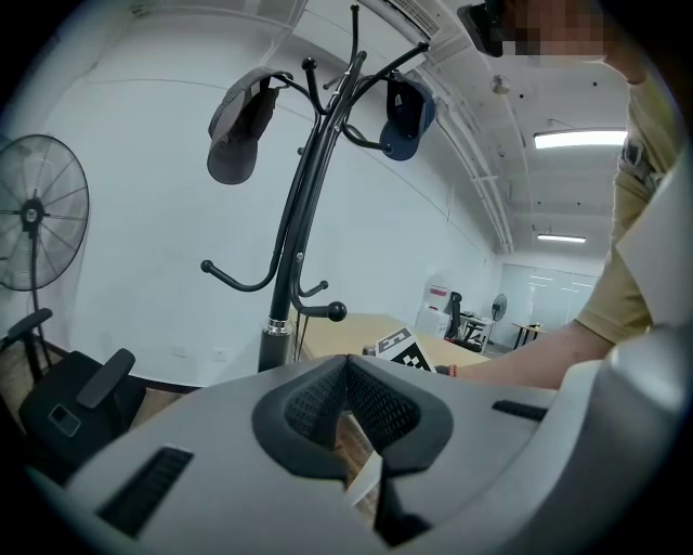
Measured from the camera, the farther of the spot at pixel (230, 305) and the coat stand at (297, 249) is the spot at pixel (230, 305).
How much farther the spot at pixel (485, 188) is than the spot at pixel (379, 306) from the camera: 27.2 in.
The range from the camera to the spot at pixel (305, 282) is 48.9 in.
